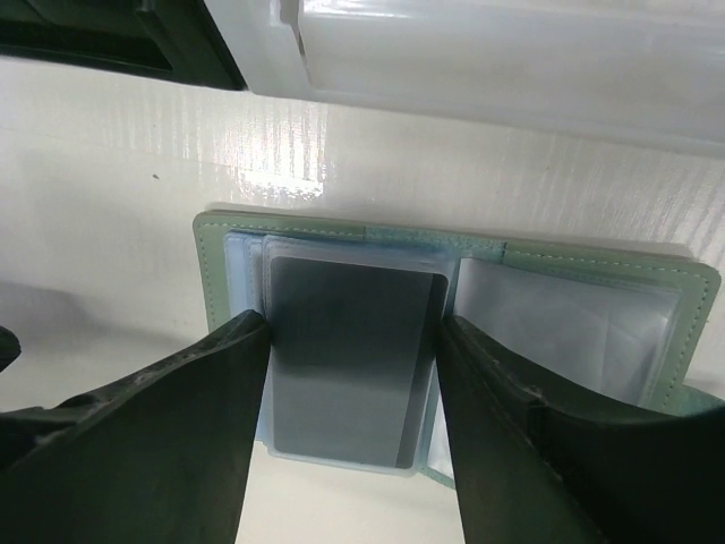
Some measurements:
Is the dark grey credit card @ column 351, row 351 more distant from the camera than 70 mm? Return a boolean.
True

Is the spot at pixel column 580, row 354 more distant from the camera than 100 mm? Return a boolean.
True

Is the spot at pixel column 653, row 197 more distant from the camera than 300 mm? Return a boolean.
False

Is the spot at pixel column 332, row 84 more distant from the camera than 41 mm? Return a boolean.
True

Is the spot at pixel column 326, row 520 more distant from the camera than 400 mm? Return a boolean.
False

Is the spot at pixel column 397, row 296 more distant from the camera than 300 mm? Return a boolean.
False

